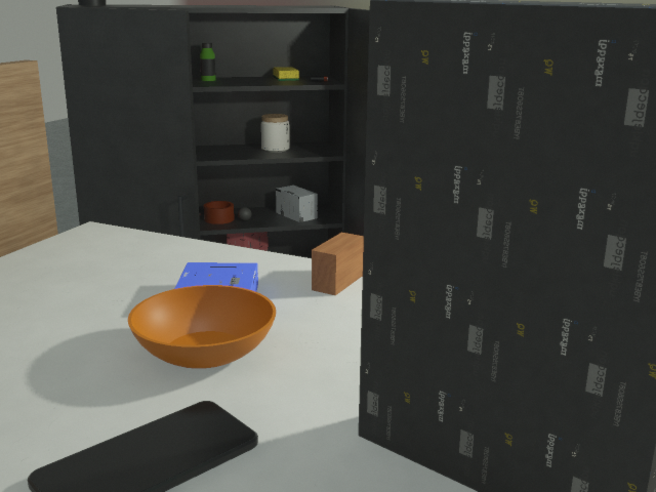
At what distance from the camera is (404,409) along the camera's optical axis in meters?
0.505

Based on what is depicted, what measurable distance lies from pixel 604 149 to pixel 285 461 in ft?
0.969

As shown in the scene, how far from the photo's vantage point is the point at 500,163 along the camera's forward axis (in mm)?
412

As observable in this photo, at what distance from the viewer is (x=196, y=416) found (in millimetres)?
549

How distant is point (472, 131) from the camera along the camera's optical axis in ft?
1.371

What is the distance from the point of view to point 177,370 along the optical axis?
63.0 cm

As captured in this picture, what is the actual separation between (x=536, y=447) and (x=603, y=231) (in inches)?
5.65

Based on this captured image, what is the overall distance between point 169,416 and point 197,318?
16.1 cm

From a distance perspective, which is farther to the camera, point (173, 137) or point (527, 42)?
point (173, 137)

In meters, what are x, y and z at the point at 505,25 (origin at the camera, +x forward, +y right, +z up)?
(0.389, 0.094, 0.117)

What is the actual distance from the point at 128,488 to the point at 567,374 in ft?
0.918

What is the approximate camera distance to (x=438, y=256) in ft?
1.492

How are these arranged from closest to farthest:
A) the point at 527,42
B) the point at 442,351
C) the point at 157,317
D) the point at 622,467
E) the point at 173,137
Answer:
the point at 527,42 < the point at 622,467 < the point at 442,351 < the point at 157,317 < the point at 173,137

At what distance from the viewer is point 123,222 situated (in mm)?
2070

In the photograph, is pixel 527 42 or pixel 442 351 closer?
pixel 527 42

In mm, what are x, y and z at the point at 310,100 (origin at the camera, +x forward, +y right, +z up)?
(2379, -58, 467)

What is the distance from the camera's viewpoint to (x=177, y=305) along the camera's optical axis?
696 millimetres
